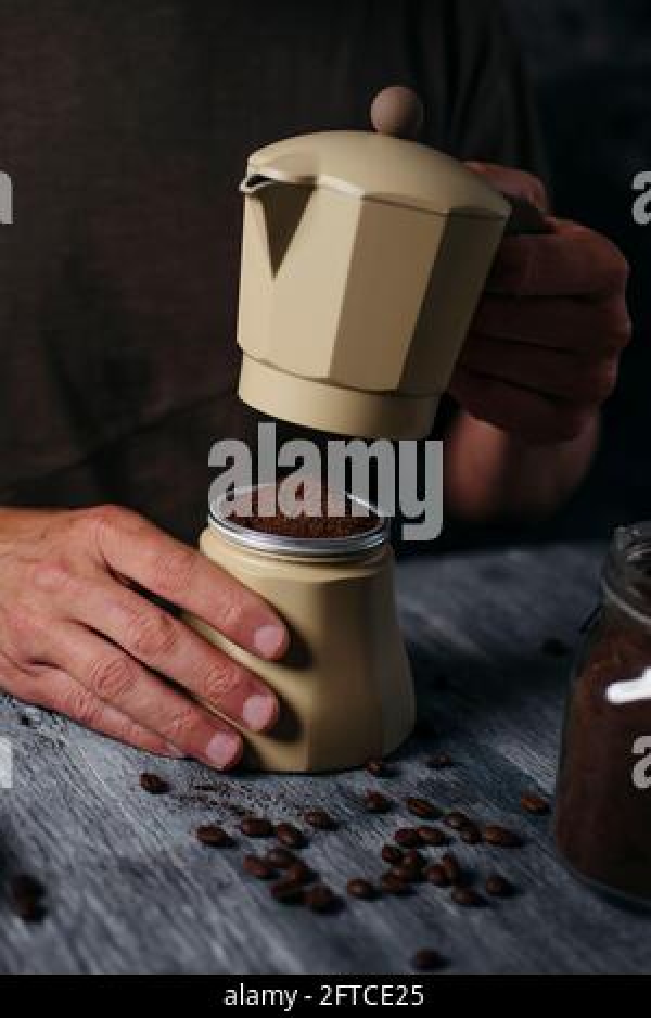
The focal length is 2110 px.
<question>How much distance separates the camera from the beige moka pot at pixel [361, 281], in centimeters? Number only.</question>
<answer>73.3</answer>
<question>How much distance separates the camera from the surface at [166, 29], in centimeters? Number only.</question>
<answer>101.1</answer>
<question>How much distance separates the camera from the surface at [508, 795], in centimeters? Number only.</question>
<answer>80.5</answer>
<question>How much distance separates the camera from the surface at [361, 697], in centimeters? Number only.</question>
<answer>81.9</answer>
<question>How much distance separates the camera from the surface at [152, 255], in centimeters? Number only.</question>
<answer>103.4</answer>
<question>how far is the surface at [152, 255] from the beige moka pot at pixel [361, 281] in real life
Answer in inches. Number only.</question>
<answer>12.6</answer>
